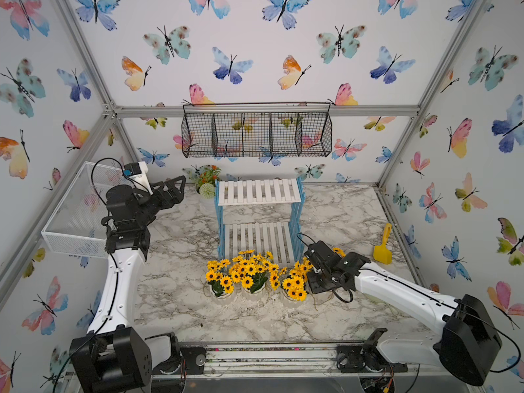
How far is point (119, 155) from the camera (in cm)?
106.6
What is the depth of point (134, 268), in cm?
50.5
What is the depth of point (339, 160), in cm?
116.3
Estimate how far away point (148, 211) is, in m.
0.634
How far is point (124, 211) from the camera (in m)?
0.542
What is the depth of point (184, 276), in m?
0.933
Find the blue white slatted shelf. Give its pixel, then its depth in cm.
(265, 216), 111.4 cm
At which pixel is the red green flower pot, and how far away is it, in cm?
(205, 187), 99.3 cm
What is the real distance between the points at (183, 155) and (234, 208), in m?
0.346
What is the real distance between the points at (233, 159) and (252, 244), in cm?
42.0
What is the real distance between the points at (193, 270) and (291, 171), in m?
0.653
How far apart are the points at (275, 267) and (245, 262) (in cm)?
10.0
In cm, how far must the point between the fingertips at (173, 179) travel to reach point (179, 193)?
7.9
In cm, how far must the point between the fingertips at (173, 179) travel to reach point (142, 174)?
11.1
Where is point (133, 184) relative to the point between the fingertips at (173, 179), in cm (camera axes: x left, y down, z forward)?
6.6, 2.4, -11.4
